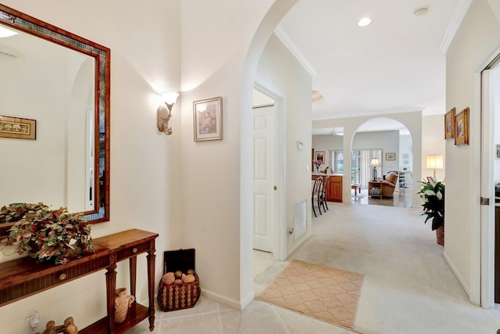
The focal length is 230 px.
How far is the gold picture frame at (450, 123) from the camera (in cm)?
282.0
